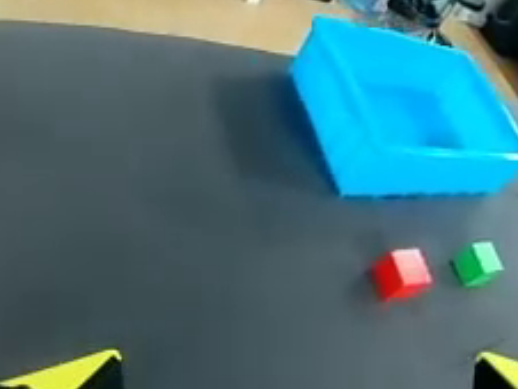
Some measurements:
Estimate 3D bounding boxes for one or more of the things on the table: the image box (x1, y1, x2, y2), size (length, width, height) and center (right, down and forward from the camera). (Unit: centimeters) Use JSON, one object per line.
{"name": "red cube", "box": [371, 247, 433, 302], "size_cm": [3.4, 2.7, 2.8], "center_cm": [10.9, 6.6, 36.0]}

